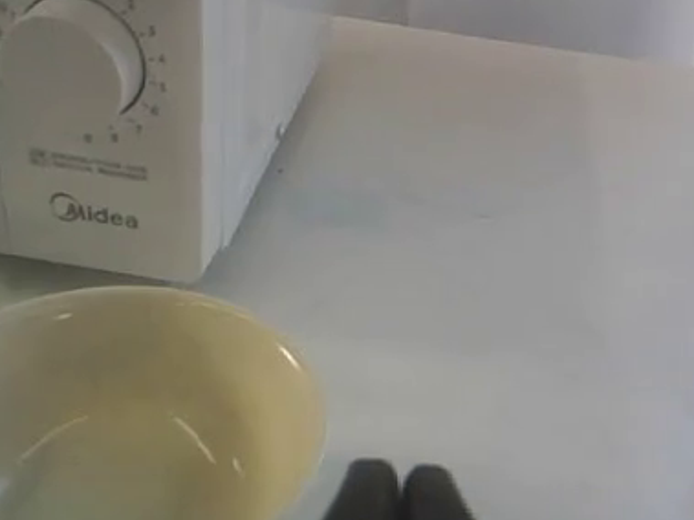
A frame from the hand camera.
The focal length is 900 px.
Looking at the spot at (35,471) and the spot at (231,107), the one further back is the spot at (231,107).
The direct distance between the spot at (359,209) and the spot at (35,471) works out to 230 millimetres.
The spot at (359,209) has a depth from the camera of 487 millimetres.
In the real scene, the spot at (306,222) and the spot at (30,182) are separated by 144 millimetres, point to point.
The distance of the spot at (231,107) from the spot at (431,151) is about 187 millimetres.
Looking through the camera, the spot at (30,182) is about 374 millimetres away.
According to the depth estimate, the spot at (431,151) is 548 millimetres from the camera.
